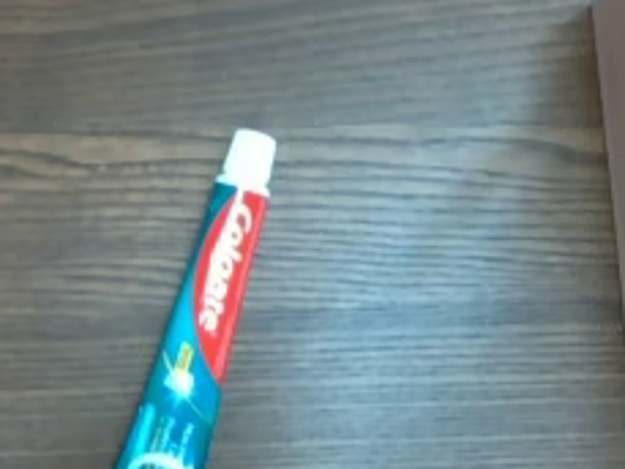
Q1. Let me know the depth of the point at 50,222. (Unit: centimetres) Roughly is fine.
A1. Looks like 35 centimetres.

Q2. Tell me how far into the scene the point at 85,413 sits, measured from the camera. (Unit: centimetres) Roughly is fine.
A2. About 33 centimetres from the camera.

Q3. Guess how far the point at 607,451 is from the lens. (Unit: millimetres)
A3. The point at 607,451 sits about 338 millimetres away.

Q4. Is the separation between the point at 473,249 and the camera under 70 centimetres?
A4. Yes

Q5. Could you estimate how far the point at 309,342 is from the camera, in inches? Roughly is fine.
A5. I'd say 13 inches.

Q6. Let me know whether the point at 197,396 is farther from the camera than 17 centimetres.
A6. Yes

